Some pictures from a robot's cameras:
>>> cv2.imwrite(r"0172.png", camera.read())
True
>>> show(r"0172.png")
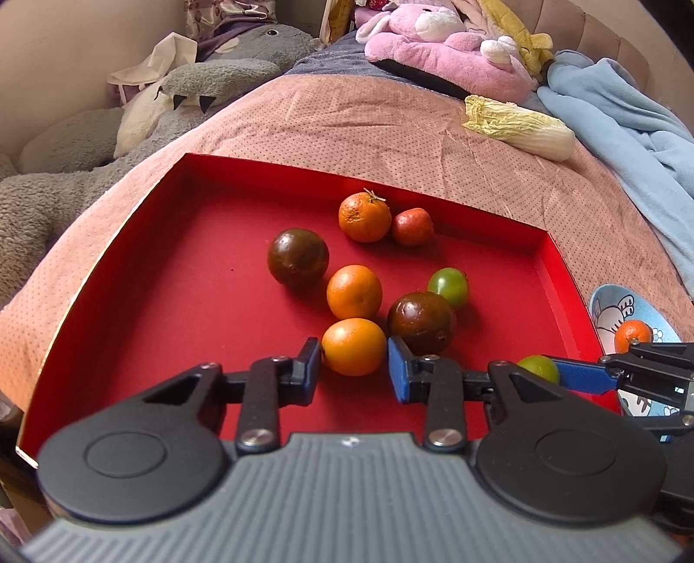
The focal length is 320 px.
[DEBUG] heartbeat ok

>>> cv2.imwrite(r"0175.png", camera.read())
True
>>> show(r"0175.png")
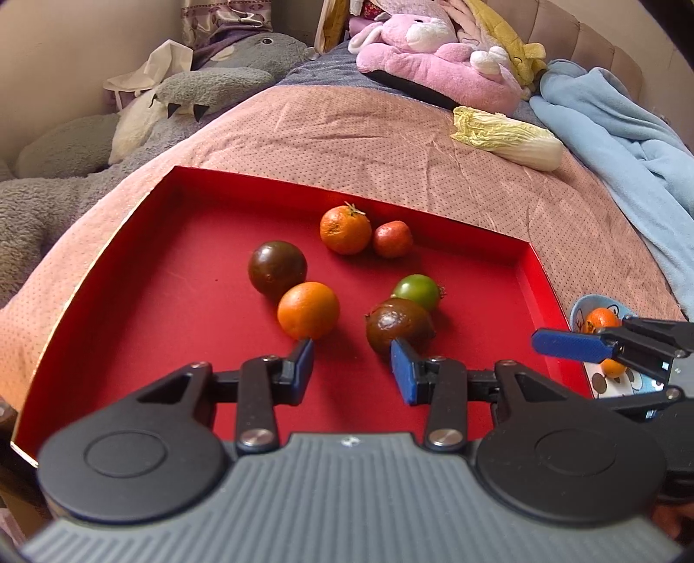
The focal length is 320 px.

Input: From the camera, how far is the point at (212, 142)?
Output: 32.7 cm.
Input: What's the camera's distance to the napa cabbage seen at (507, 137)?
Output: 45.3 cm.
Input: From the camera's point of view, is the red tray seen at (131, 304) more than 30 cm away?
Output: No.
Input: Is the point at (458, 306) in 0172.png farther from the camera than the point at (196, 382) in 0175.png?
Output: Yes.
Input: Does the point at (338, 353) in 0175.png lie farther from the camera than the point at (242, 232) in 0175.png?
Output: No.
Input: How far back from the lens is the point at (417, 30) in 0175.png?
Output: 53.6 cm.
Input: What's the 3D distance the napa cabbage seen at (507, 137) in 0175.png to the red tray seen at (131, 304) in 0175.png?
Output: 54.1 cm.
